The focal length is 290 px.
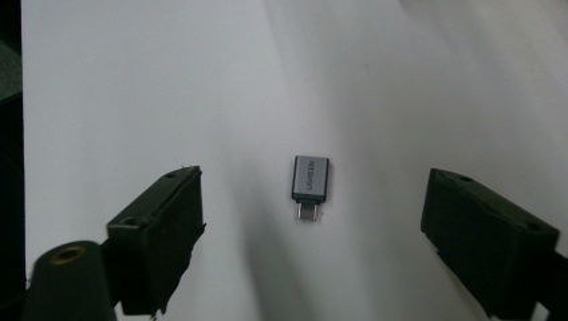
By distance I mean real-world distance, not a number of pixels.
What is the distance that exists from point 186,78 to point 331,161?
84 mm

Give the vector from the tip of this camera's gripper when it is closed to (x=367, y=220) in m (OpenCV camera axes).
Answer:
(0.026, 0.019, 0.010)

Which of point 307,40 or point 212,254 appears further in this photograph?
point 307,40

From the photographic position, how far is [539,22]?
0.137 m

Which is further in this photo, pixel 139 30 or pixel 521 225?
pixel 139 30

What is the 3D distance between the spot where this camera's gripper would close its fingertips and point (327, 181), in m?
0.019

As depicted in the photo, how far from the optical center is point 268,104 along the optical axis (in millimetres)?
139

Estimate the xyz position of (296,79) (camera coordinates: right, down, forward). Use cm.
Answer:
(0.6, -3.9, 14.1)

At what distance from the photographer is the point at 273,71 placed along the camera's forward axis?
14.4 centimetres

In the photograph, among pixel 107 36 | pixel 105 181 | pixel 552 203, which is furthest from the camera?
pixel 107 36

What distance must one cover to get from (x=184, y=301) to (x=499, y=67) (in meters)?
0.174

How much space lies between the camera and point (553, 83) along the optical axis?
12.9 cm

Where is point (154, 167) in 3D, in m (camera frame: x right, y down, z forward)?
(-0.061, 0.004, 0.137)

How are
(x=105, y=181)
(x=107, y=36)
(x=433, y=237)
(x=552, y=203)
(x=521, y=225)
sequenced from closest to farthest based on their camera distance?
1. (x=521, y=225)
2. (x=433, y=237)
3. (x=552, y=203)
4. (x=105, y=181)
5. (x=107, y=36)

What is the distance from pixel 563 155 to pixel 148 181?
181 millimetres

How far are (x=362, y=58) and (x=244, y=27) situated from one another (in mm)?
63

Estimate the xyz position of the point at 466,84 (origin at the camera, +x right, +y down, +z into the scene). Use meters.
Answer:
(0.084, -0.035, 0.133)

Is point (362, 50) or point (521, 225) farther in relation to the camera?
point (362, 50)

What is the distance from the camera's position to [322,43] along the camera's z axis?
14.5 cm

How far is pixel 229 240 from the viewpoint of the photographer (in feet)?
0.411

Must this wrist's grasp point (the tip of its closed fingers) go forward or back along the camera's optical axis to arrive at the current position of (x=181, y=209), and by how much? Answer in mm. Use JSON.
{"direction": "back", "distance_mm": 35}

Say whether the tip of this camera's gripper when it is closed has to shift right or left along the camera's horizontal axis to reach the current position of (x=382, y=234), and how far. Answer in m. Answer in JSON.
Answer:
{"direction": "right", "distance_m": 0.032}

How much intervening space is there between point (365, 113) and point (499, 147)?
0.058m

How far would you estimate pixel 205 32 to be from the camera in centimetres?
15.3

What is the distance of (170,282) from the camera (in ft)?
0.235

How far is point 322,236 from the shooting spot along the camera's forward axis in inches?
4.81

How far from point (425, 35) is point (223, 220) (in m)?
0.130
